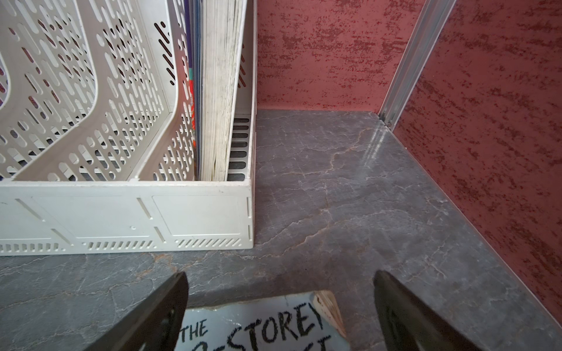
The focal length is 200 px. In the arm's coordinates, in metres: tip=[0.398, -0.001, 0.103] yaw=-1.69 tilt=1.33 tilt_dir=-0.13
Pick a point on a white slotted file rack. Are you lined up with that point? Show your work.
White slotted file rack: at (96, 137)
Going straight down, the gripper lands at: (275, 323)
Error right in the image ≈ -0.192 m
Error up in the image ≈ 0.139 m
Image right, in the arm's axes = (cos(yaw), sin(yaw)) = (cos(-1.69), sin(-1.69)) = (-0.119, -0.993)
Image up, in the arm's axes = (-sin(yaw), cos(yaw)) = (0.993, -0.119)
Move = error right × image right + error up × image up = -0.192 × (-0.119, -0.993) + 0.139 × (0.993, -0.119) = (0.161, 0.174) m
New position = tip + move = (0.398, -0.001) + (0.161, 0.174) = (0.559, 0.173) m
Length of the move = √(0.161² + 0.174²) = 0.237 m
Lined up (within 0.02 m)? 0.237 ≥ 0.02, so no
